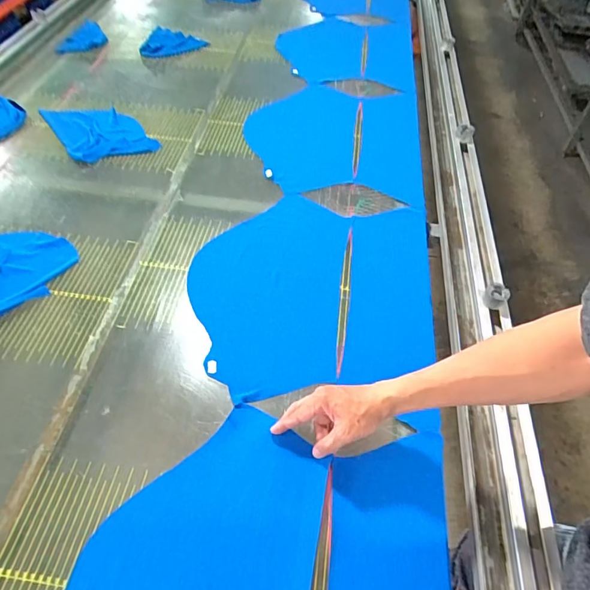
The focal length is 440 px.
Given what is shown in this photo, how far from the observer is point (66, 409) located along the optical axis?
647 mm

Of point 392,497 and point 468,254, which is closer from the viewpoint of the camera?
point 392,497

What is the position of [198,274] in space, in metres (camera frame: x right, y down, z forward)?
(-0.180, -0.037, 0.810)

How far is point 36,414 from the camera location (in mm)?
642

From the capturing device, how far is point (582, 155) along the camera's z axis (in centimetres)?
225.4

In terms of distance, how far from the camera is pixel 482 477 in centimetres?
60.4

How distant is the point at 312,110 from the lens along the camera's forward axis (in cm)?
115.5

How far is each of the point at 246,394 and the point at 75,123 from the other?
87.4 cm

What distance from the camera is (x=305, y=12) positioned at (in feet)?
5.150

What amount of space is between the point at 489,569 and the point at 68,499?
54.3 cm

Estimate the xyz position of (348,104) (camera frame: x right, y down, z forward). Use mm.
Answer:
(145, -519, 1189)

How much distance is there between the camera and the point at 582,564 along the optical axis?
0.456 metres

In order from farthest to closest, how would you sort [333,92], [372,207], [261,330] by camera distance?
1. [333,92]
2. [372,207]
3. [261,330]

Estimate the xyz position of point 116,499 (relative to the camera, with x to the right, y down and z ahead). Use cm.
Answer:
(-23.5, 26.9, 57.3)

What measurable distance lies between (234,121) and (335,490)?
2.980 ft

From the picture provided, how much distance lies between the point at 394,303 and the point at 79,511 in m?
0.607

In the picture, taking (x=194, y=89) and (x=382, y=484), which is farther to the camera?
(x=194, y=89)

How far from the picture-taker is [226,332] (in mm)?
735

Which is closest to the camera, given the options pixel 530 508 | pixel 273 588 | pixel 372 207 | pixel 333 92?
pixel 273 588

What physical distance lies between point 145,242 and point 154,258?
4.9 cm

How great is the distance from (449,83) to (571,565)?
3.783 ft

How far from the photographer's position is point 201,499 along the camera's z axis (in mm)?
567

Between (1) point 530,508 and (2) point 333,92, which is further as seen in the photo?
(2) point 333,92
